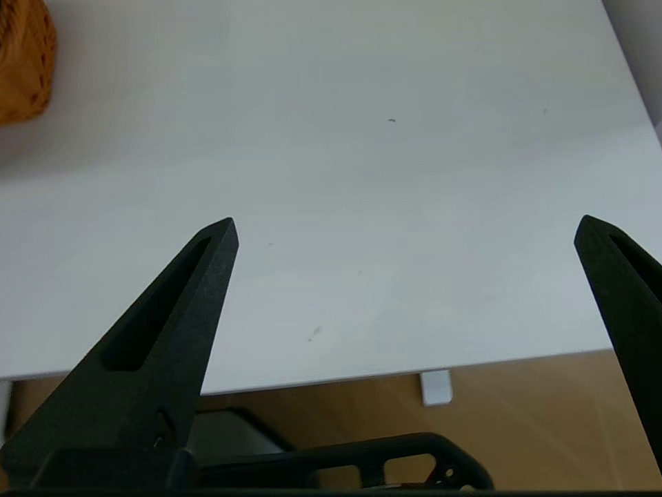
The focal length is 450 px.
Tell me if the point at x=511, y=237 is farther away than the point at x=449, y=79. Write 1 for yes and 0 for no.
0
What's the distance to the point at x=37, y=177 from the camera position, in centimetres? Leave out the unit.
39.1
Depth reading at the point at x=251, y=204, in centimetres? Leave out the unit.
36.8
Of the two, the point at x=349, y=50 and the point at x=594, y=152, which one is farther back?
point at x=349, y=50
